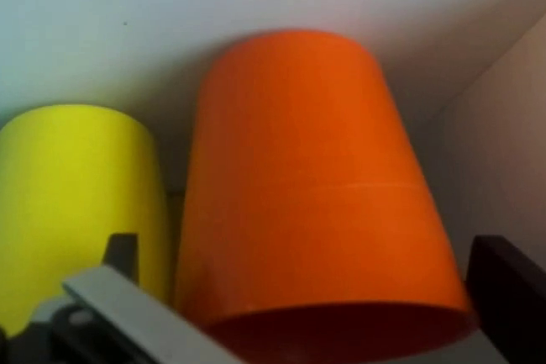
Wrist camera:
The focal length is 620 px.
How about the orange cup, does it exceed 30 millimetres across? yes
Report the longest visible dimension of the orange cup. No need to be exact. about 97 millimetres
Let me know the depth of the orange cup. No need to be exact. about 139 millimetres
